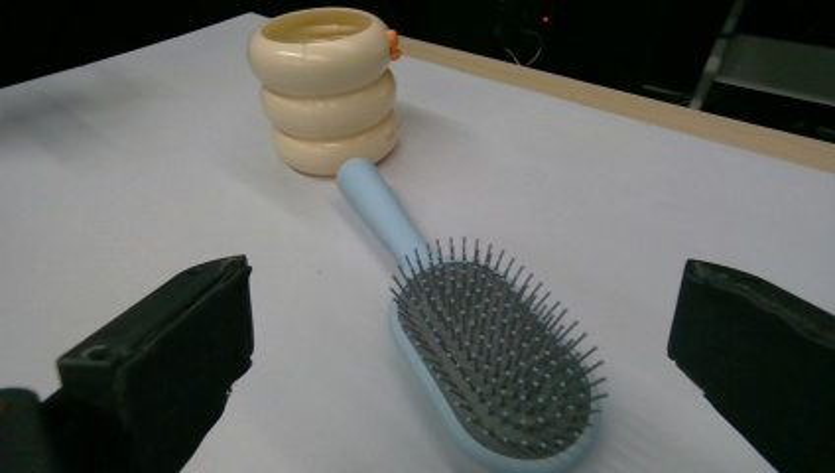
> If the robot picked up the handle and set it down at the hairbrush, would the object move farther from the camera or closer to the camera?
closer
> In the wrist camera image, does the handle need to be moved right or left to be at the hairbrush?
right
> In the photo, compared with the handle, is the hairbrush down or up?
down
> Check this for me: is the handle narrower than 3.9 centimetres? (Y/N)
Y
